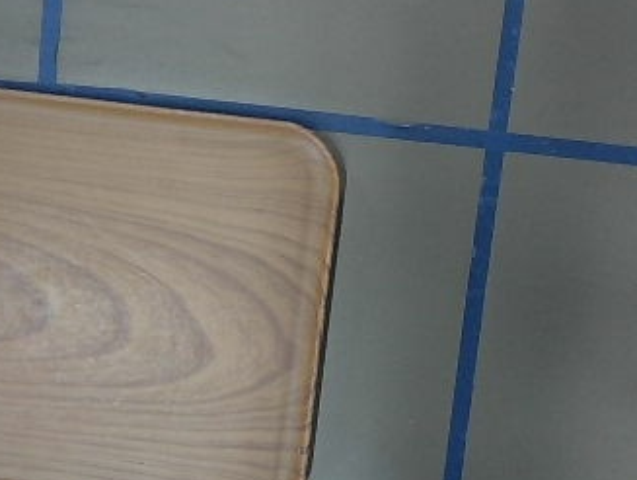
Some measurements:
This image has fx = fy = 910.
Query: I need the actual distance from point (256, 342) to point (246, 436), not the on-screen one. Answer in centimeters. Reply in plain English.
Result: A string stretched from point (256, 342) to point (246, 436) would measure 5.2 cm.
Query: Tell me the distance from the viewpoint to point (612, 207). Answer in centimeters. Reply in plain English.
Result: Point (612, 207) sits 49.0 cm from the camera.
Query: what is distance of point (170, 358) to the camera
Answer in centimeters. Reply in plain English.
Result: The camera is separated from point (170, 358) by 49.5 cm.
